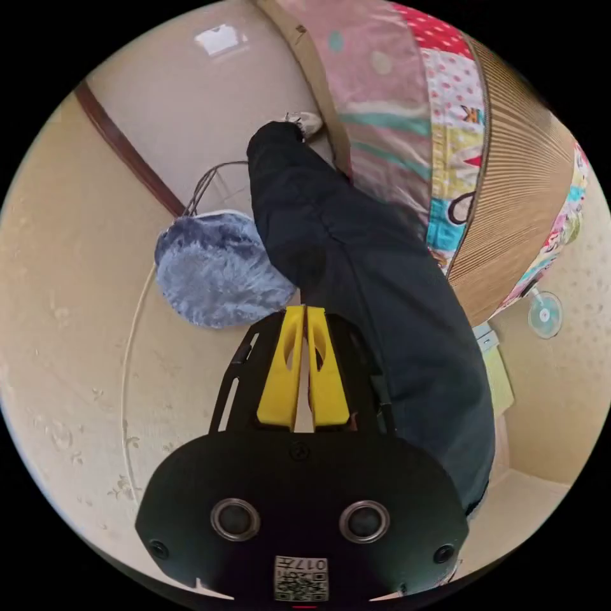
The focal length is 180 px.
- What is the distance between the camera and pixel (x=260, y=313)?
(A) 0.17 m
(B) 1.07 m
(C) 0.31 m
(D) 0.58 m
- (D)
- Distance of pixel (x=304, y=438) from the lens?
(A) 0.22 m
(B) 0.10 m
(C) 0.05 m
(D) 0.47 m
- (C)
- Checking: how far is pixel (x=304, y=438) from pixel (x=260, y=313)?
(A) 0.18 m
(B) 0.10 m
(C) 0.32 m
(D) 0.55 m
- (D)
